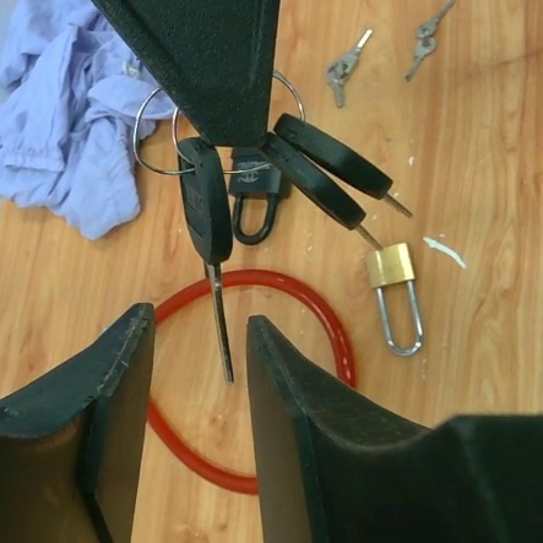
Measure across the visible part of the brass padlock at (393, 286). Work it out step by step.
Real size ~ 7.2 cm
Endpoints: (385, 248), (408, 354)
Size in the image = sqrt((408 - 385)**2 + (354 - 248)**2) = 108 px
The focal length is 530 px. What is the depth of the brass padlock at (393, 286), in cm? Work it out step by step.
Depth = focal length * real size / size in the image = 530 * 7.2 / 108 = 35.3 cm
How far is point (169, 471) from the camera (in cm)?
44.6
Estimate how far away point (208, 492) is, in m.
0.42
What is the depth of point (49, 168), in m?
0.59
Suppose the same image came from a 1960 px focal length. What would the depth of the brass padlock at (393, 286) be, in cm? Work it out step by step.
Depth = focal length * real size / size in the image = 1960 * 7.2 / 108 = 130.7 cm
